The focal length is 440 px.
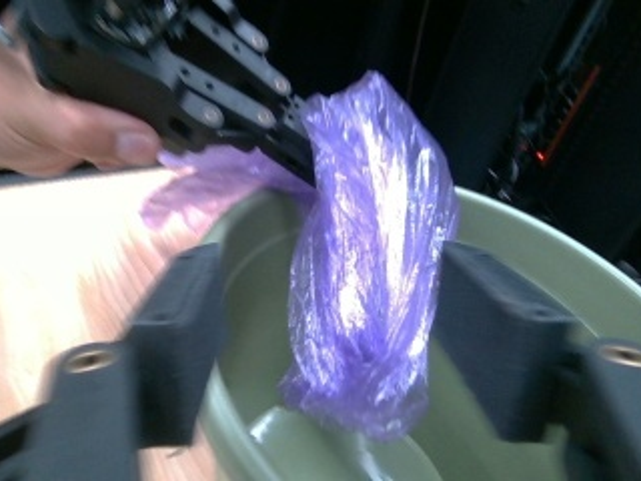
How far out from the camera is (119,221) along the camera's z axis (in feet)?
1.55

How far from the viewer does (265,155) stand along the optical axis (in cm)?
20.4

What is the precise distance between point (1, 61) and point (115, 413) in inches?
6.47

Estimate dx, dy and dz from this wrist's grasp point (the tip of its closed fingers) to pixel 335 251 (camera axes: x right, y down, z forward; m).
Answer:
(0.004, -0.003, 0.048)

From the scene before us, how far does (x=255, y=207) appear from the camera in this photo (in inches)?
8.27

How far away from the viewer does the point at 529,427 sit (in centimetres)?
7.6

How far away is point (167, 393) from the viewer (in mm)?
69

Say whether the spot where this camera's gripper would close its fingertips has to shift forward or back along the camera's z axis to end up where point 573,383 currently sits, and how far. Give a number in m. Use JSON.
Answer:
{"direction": "back", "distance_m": 0.045}

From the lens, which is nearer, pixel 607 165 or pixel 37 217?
pixel 37 217

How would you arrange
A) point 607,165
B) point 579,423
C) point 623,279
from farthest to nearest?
point 607,165 → point 623,279 → point 579,423

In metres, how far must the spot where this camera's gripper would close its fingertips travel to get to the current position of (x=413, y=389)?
0.04

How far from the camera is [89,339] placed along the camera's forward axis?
1.137 ft

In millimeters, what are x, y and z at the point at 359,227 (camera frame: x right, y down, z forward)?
(14, -5, 165)

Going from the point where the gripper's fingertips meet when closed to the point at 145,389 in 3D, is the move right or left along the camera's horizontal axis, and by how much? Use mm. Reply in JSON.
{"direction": "left", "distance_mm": 30}

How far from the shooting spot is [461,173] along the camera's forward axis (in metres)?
1.64

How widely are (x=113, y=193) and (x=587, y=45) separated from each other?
6.393 ft

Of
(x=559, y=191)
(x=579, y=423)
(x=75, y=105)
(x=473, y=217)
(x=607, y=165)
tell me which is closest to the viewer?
(x=579, y=423)

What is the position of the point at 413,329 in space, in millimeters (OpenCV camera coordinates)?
(29, 28, 141)

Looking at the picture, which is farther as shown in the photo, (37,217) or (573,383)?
(37,217)

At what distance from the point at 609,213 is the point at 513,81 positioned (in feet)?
2.05

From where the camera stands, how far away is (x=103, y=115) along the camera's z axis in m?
0.15

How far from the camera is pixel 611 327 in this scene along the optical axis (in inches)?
8.94

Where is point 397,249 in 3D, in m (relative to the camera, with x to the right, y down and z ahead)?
(0.028, 0.003, 0.163)

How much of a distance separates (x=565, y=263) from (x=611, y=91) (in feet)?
5.96

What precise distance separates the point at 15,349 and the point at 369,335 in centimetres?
31.9

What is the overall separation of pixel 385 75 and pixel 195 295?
158.3 centimetres
